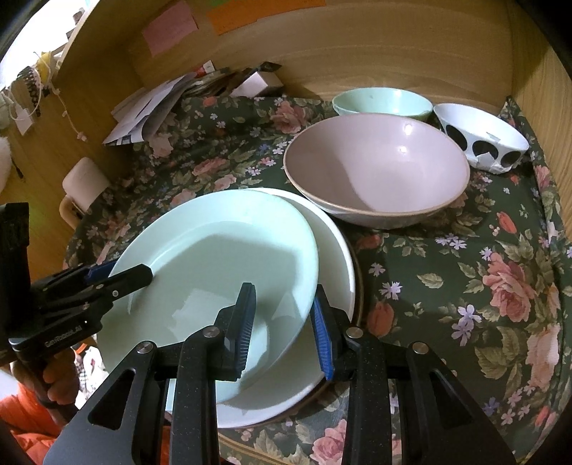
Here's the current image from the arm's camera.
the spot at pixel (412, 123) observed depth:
7 inches.
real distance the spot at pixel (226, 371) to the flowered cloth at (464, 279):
6 inches.
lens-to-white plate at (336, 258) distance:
6 inches.
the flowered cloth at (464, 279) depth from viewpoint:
5 inches.
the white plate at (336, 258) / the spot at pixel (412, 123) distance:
7 inches.
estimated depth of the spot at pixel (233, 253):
7 inches.
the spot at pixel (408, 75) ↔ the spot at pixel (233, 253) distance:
15 inches.
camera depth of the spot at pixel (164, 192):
13 inches.
